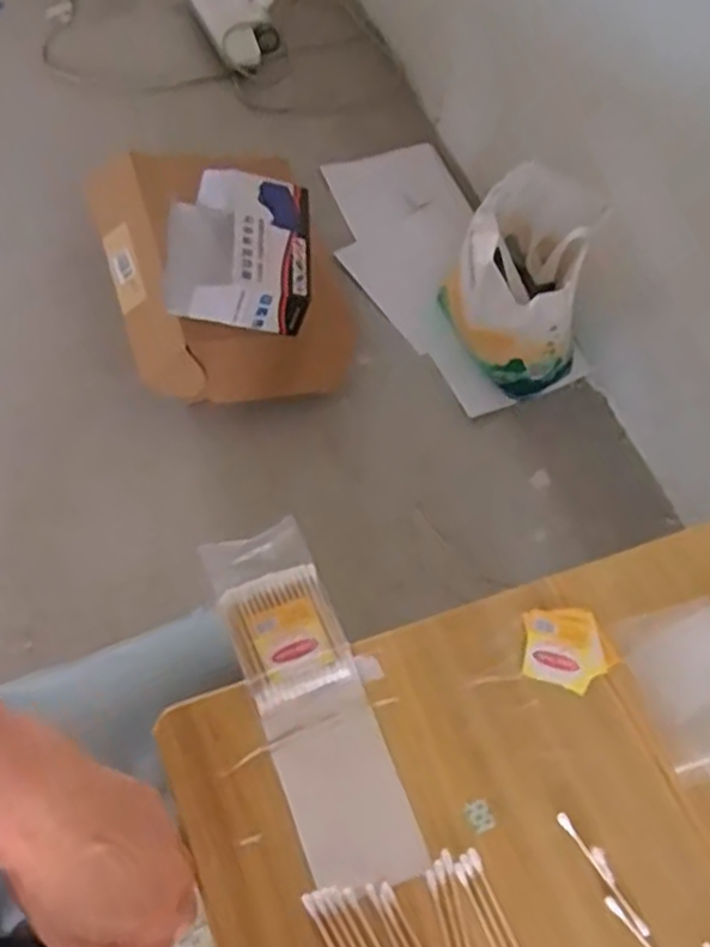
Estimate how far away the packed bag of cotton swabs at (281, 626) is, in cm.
51.9
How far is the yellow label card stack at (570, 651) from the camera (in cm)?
53.0
